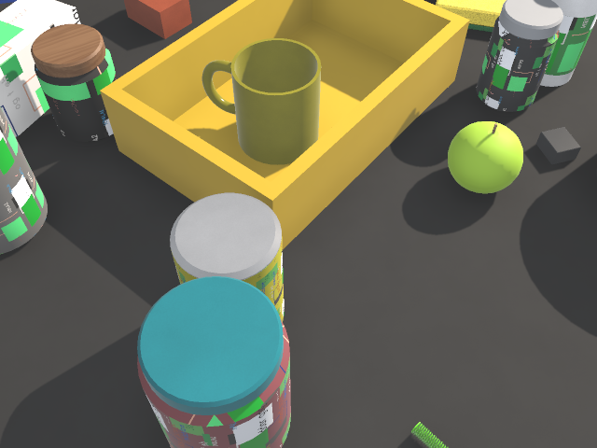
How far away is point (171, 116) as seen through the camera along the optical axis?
2.050 ft

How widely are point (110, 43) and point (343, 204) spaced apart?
350 millimetres

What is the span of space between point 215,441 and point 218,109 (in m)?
0.376

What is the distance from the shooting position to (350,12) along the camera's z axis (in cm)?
69.4

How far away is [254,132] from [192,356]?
0.277 meters

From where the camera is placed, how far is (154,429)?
0.442 m

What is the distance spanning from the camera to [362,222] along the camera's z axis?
556mm

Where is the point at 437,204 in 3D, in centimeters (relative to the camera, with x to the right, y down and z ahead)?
(12.6, -1.7, 56.9)

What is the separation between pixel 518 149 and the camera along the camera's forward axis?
541 millimetres

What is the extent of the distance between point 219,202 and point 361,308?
153 mm

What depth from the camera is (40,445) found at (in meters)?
0.435

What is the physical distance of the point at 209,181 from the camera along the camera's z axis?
0.523 metres

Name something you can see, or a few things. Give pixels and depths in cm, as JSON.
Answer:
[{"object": "jar", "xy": [216, 366], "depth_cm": 33.7}, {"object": "mug", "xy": [269, 114], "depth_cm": 54.5}]

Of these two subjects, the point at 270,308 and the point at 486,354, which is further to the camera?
the point at 486,354

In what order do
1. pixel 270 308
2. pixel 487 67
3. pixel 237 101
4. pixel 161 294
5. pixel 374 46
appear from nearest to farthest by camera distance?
pixel 270 308 < pixel 161 294 < pixel 237 101 < pixel 487 67 < pixel 374 46

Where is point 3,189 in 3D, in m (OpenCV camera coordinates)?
(-0.230, -0.026, 0.486)

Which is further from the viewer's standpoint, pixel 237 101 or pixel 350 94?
pixel 350 94

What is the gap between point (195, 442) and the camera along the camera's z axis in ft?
1.184
